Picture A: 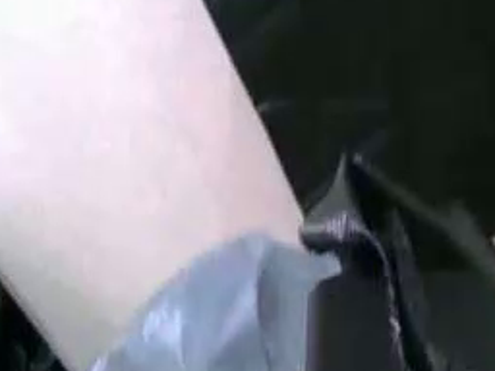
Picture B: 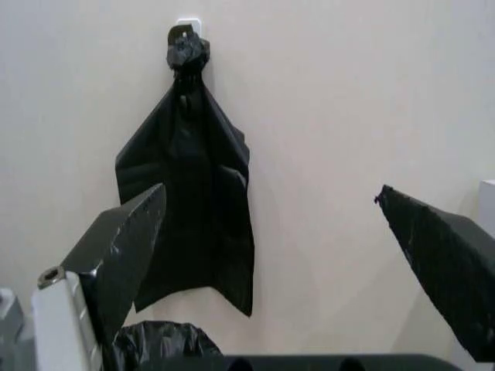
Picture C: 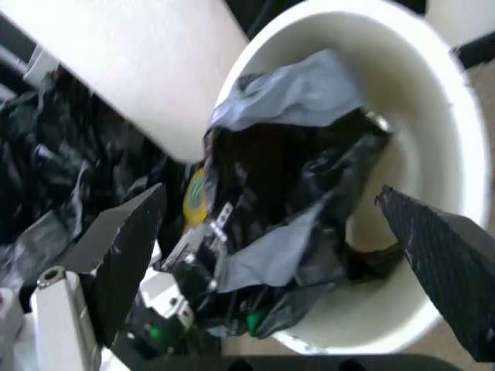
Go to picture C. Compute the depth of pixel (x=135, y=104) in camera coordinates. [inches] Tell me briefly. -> About 27.3 inches from the camera.
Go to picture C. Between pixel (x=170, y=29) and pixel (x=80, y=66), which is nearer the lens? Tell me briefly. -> Looks like pixel (x=170, y=29).
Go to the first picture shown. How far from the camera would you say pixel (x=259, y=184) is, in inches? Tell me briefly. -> 21.1 inches.
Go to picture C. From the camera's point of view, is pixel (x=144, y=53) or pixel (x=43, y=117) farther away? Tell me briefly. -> Pixel (x=43, y=117) is the farther one.
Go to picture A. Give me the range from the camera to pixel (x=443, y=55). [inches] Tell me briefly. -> Looks like 15.6 inches.
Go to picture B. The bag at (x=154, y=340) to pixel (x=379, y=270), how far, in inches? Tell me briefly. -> About 19.1 inches apart.
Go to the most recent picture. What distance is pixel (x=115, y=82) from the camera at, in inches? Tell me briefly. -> I'd estimate 25.1 inches.
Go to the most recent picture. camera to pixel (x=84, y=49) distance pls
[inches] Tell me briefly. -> About 22.6 inches.
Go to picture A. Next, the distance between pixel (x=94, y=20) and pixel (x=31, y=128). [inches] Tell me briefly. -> It's about 5.4 inches.
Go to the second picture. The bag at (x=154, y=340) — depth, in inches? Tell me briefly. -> I'd estimate 15.8 inches.
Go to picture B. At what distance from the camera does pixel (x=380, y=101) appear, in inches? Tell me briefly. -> The depth is 19.6 inches.
